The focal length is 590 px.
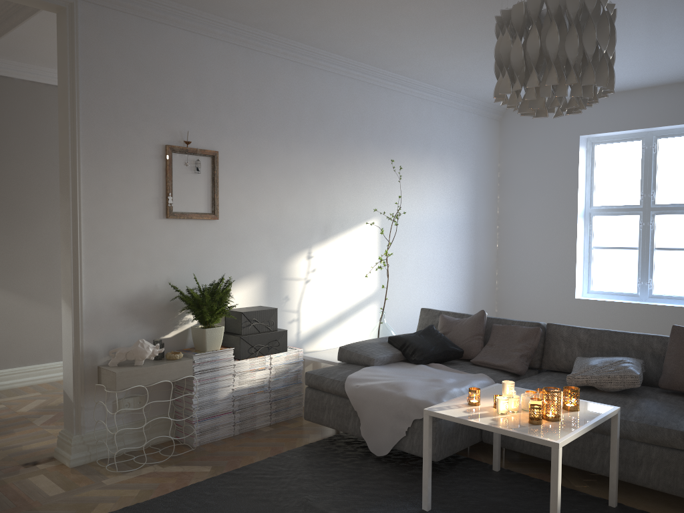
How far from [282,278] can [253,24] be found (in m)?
1.82

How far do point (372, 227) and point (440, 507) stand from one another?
282cm

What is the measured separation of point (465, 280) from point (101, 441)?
4112mm

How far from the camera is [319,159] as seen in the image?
15.7ft

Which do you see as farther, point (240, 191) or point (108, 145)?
point (240, 191)

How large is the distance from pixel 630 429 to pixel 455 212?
3553mm

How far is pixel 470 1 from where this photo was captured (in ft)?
11.9

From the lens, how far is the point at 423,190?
582 cm

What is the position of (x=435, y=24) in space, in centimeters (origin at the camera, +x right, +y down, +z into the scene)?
(64, -165, 404)

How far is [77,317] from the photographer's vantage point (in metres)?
3.43

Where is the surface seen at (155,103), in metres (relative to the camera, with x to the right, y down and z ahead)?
(-1.17, -1.02, 3.73)

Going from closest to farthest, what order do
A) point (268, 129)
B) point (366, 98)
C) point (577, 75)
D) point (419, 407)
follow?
point (577, 75), point (419, 407), point (268, 129), point (366, 98)

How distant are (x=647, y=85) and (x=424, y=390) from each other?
13.3 ft

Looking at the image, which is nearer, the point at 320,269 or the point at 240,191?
the point at 240,191

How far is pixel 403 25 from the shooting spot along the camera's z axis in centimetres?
408

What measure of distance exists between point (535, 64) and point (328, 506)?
2233mm

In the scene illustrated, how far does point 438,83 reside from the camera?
221 inches

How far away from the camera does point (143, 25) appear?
3651 millimetres

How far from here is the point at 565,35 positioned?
5.56 feet

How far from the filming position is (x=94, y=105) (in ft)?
11.3

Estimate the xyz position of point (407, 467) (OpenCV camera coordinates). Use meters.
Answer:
(0.38, 1.17, 3.43)

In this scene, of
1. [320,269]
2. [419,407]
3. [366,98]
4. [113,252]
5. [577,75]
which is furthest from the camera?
[366,98]
